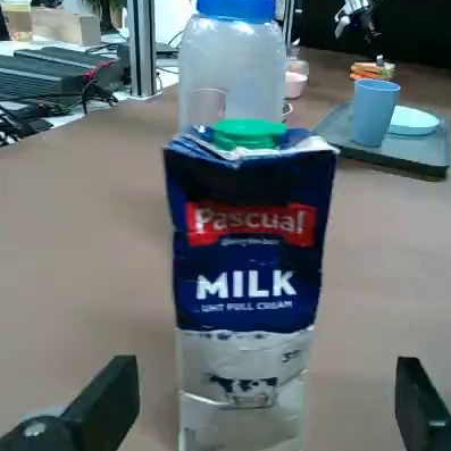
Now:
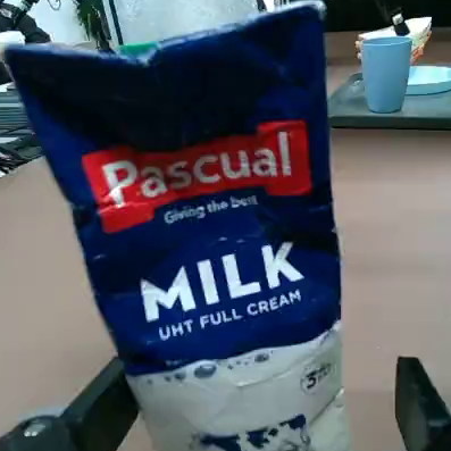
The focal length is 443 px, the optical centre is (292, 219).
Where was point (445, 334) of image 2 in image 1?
[387, 341]
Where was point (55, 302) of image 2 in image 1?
[72, 269]
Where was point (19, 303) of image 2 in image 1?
[41, 266]
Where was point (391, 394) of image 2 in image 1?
[340, 379]
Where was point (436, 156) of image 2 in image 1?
[403, 194]
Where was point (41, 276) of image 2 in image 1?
[58, 245]
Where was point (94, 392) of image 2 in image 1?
on the gripper
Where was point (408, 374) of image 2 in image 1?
on the gripper
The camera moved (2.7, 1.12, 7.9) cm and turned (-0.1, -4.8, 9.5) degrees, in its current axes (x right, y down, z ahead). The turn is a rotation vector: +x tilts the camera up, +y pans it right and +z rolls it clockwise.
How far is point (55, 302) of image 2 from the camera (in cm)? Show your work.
Match in image 1: (72, 269)
Lens distortion: small
Corrected for the turn = (72, 269) rotated by (0.1, 4.8, -9.5) degrees = (127, 298)
Shift in x = 127 - 55 = 72 px
Pixels from centre = 127 - 292 = -165 px
Depth = (focal length × move right - pixels from centre × move ahead) / shift = (443 × 2.7 - (-165) × 7.9) / 72 = (1196.1 - (-1303.5)) / 72 = 2499.6 / 72 = 34.7 cm
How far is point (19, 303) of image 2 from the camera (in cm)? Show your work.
Match in image 1: (41, 266)
Lens distortion: small
Corrected for the turn = (41, 266) rotated by (0.1, 4.8, -9.5) degrees = (98, 299)
Shift in x = 98 - 19 = 79 px
Pixels from centre = 98 - 292 = -194 px
Depth = (focal length × move right - pixels from centre × move ahead) / shift = (443 × 2.7 - (-194) × 7.9) / 79 = (1196.1 - (-1532.6)) / 79 = 2728.7 / 79 = 34.5 cm
